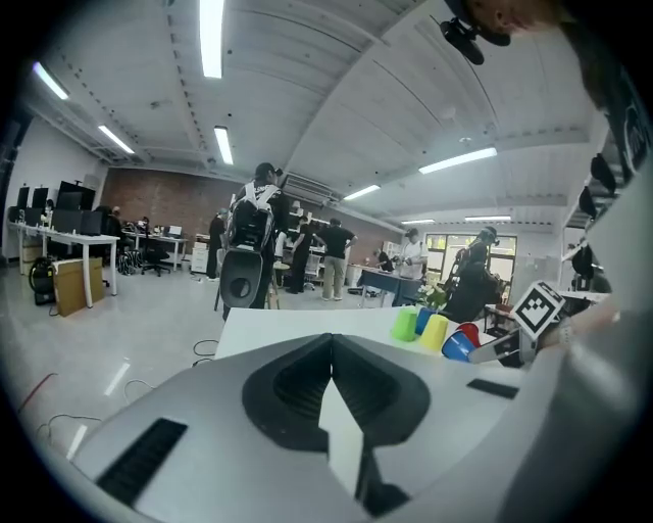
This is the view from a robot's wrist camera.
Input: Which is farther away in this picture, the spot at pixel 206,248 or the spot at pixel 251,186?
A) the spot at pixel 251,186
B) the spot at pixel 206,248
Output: B
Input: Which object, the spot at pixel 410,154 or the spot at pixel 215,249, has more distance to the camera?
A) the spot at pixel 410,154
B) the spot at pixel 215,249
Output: B
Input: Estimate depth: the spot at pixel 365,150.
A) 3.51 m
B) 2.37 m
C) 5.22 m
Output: B
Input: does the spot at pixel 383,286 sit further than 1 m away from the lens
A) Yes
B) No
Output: A
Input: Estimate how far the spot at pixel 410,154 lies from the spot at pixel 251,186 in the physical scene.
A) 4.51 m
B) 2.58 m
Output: B
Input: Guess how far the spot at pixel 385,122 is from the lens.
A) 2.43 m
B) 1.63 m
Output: B
